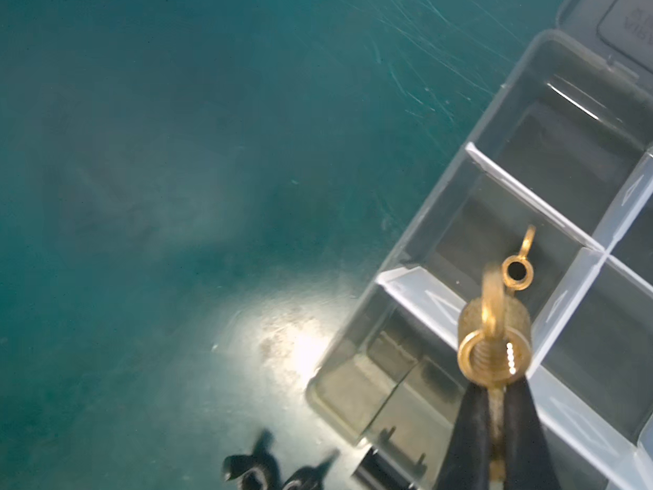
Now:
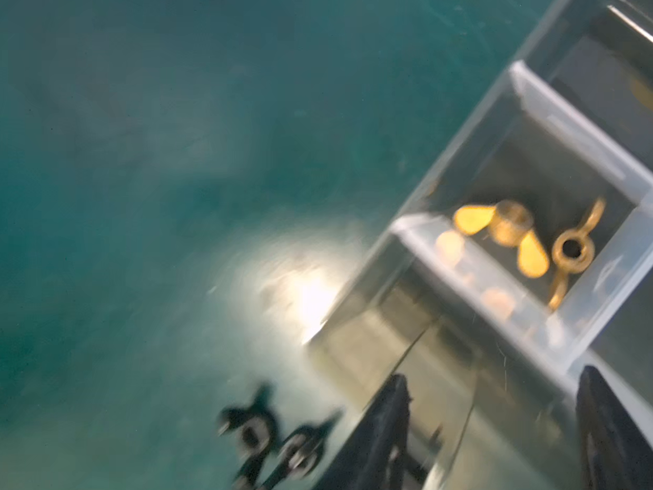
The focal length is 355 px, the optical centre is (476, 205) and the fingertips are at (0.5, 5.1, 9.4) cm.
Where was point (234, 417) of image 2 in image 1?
[235, 467]
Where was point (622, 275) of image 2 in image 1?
[562, 307]
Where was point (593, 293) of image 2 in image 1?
[545, 323]
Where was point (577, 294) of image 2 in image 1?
[538, 324]
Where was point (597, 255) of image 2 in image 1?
[554, 288]
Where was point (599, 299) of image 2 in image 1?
[547, 328]
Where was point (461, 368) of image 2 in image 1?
[443, 401]
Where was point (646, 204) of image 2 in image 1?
[585, 246]
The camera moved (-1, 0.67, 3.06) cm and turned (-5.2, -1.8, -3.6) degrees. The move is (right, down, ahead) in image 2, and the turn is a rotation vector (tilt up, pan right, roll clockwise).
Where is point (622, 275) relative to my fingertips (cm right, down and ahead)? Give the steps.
In image 1: (562, 307)
Lens distortion: small
Corrected for the turn = (562, 307) rotated by (5.2, 1.8, 3.6) degrees = (566, 279)
Disparity in x = 566 - 622 = -56 px
Pixels from centre = 566 - 476 = 90 px
Depth = (focal length * move right - pixels from centre * move ahead) / disparity = (355 * (-1) - 90 * 3.06) / (-56) = (-355 - 275.4) / (-56) = -630.4 / (-56) = 11.3 cm
Right of the camera = (x - centre x) * depth / focal length = (622 - 476) * 11.3 / 355 = 4.6 cm
Down from the camera = (y - centre y) * depth / focal length = (275 - 205) * 11.3 / 355 = 2.2 cm
From the fingertips = (right, down, depth) - fingertips = (4.6, 2.2, 11.3) - (0.5, 5.1, 9.4) = (4.1, -2.9, 1.9) cm
Between the fingers? no
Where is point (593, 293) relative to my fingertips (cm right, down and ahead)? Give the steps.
In image 1: (545, 323)
Lens distortion: small
Corrected for the turn = (545, 323) rotated by (5.2, 1.8, 3.6) degrees = (548, 293)
Disparity in x = 548 - 593 = -45 px
Pixels from centre = 548 - 476 = 72 px
Depth = (focal length * move right - pixels from centre * move ahead) / disparity = (355 * (-1) - 72 * 3.06) / (-45) = (-355 - 220.32) / (-45) = -575.32 / (-45) = 12.8 cm
Right of the camera ≈ 4.2 cm
Down from the camera ≈ 3.0 cm
From the fingertips = (right, down, depth) - fingertips = (4.2, 3.0, 12.8) - (0.5, 5.1, 9.4) = (3.7, -2.1, 3.4) cm
Between the fingers? no
